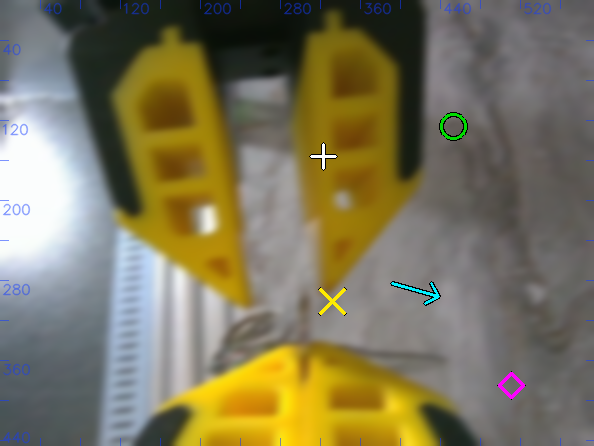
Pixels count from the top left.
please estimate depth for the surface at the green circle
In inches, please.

18.0 inches

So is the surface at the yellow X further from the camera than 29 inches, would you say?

No

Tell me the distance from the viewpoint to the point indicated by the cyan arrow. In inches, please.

14.5 inches

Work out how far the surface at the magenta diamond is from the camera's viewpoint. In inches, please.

13.2 inches

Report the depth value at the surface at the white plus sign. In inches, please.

3.3 inches

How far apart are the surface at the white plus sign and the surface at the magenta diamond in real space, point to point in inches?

14.0 inches

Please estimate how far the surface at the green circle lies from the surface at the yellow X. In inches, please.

10.7 inches

